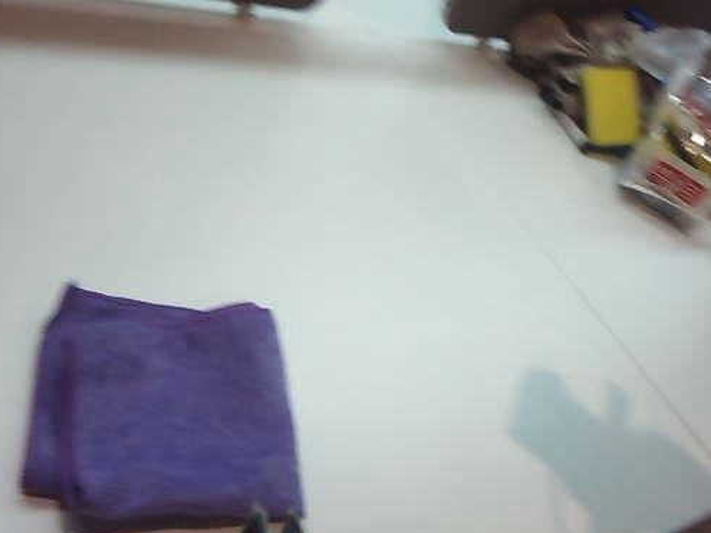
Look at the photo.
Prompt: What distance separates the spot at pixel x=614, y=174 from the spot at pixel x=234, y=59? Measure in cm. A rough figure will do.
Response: 52

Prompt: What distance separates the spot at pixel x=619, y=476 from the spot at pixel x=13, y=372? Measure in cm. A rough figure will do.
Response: 45

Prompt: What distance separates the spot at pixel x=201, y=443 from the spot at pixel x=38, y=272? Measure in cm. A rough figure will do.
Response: 17

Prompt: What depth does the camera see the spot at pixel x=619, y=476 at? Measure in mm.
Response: 520

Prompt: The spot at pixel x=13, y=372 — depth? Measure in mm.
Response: 394

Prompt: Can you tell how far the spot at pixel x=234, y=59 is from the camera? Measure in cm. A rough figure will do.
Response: 74

